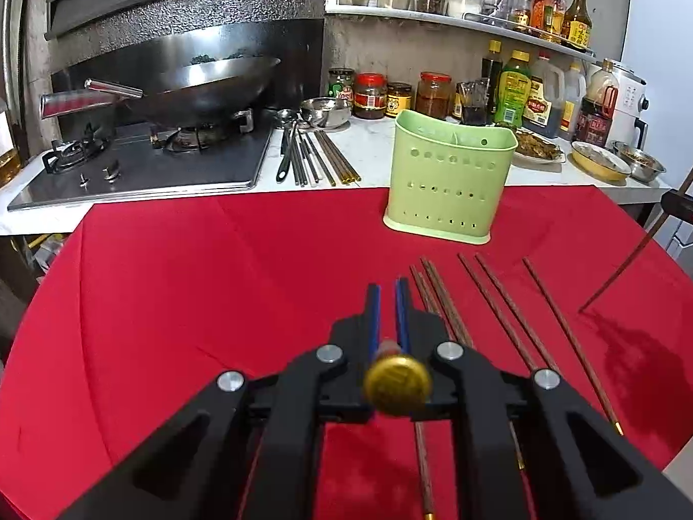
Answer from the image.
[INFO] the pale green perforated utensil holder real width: 133 millimetres
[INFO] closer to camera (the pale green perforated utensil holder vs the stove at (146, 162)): the pale green perforated utensil holder
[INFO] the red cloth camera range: 262 millimetres
